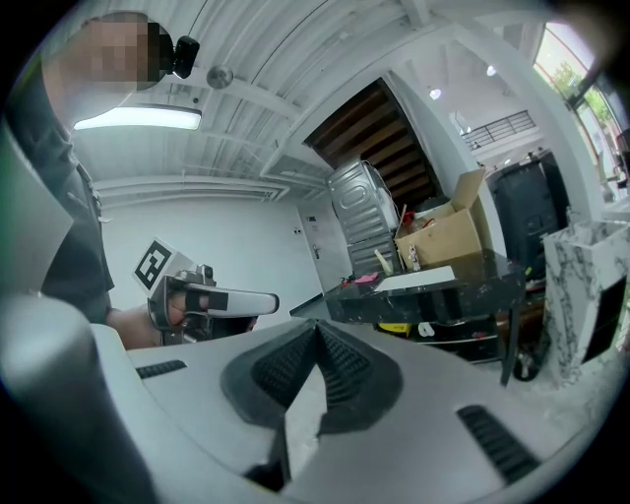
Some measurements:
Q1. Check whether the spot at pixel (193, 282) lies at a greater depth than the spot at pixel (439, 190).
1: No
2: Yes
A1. 1: No

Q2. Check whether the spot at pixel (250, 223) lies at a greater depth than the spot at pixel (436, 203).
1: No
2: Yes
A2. 2: Yes

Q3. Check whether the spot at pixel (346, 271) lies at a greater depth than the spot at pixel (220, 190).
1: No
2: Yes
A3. 2: Yes

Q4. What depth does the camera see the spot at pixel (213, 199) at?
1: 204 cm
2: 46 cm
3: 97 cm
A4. 1: 204 cm

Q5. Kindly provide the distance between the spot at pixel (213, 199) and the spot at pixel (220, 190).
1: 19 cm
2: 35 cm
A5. 1: 19 cm

